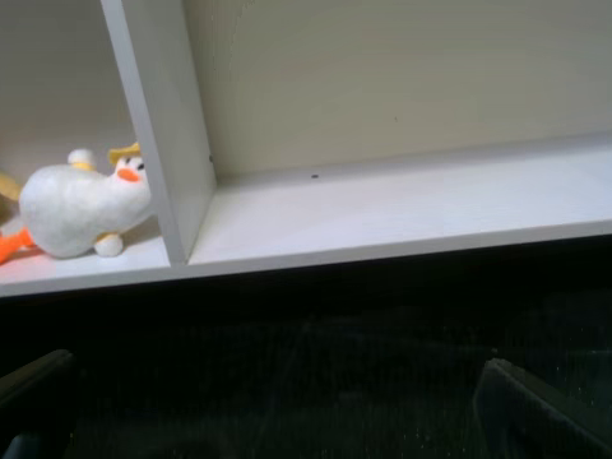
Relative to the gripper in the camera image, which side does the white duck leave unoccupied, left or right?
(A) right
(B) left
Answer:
(A)
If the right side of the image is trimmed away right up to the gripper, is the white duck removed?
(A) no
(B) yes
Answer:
(A)
